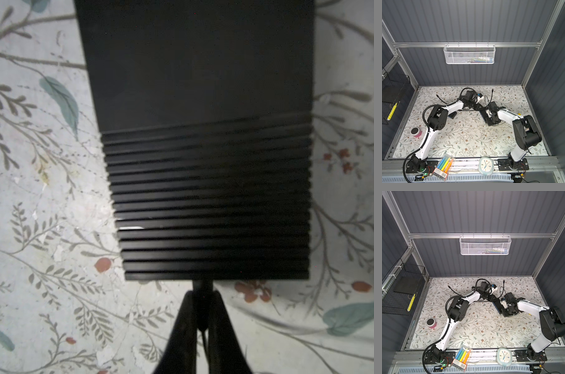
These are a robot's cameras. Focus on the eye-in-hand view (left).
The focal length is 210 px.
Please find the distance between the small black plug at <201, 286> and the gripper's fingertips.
0.015 meters.
